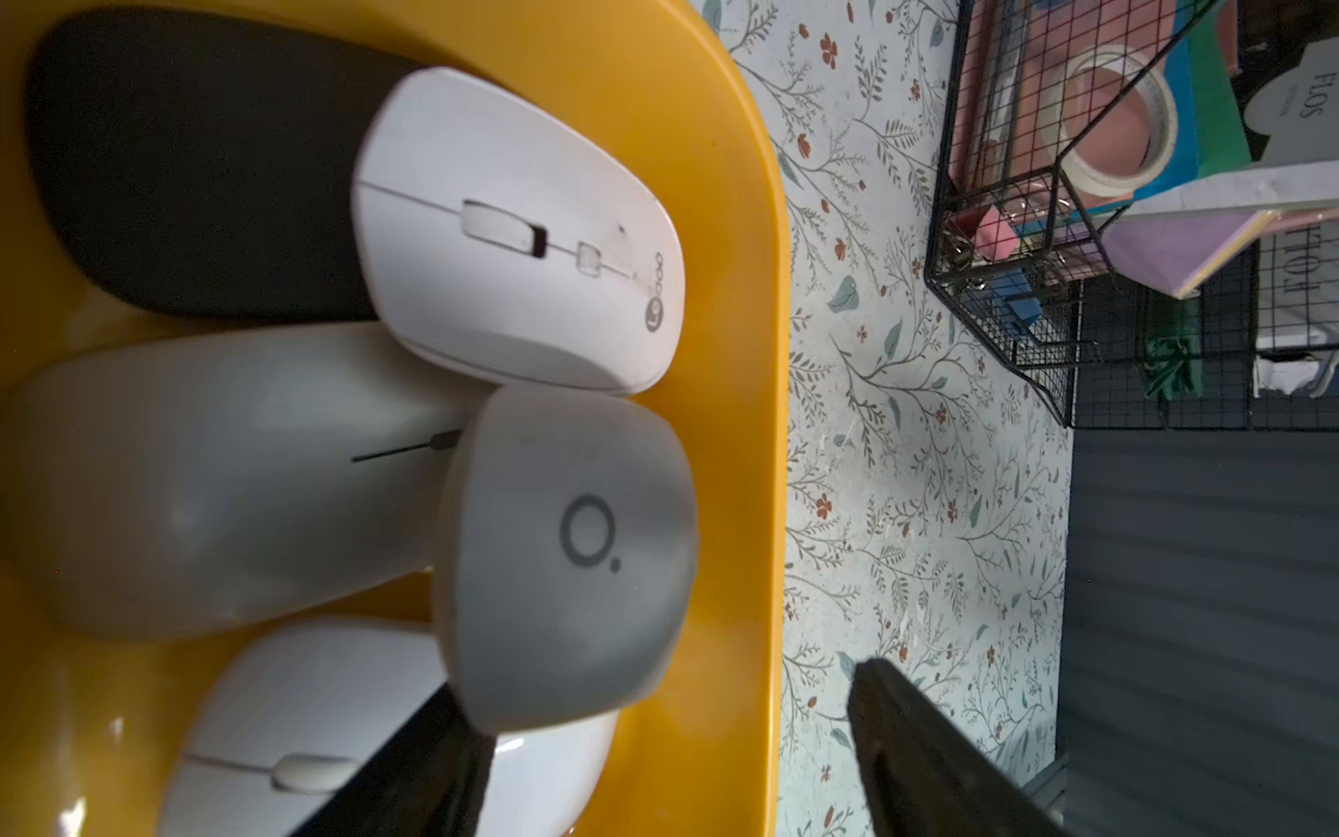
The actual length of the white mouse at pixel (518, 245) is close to 8 centimeters.
